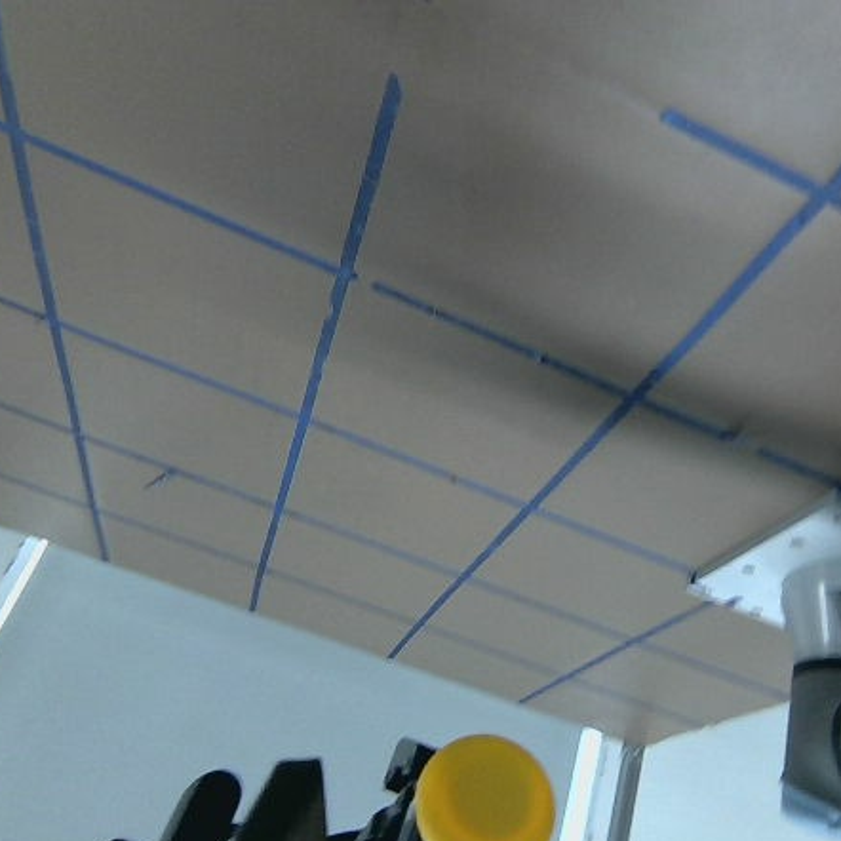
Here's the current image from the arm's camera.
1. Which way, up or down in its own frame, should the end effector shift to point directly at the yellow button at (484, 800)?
down
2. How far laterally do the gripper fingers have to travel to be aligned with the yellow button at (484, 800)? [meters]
left: 0.026 meters
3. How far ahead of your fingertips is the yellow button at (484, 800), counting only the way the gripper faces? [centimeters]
13.3 centimeters
